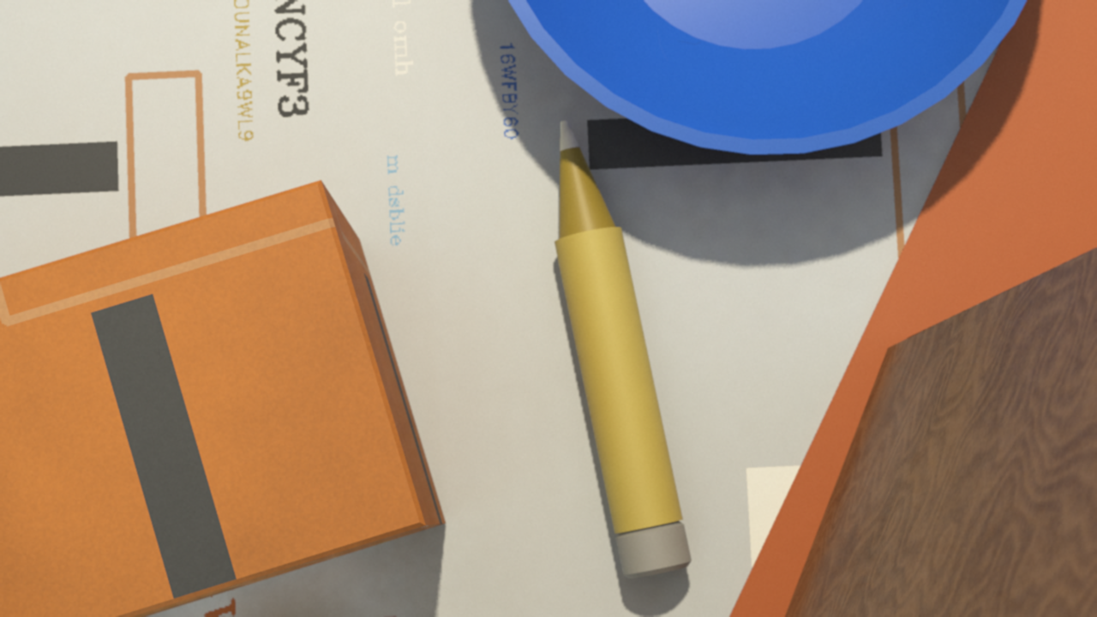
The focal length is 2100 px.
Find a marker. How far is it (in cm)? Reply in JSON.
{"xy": [617, 374], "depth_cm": 43.1}
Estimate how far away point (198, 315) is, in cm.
36.4
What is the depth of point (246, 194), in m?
0.449
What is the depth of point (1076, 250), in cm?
44.7
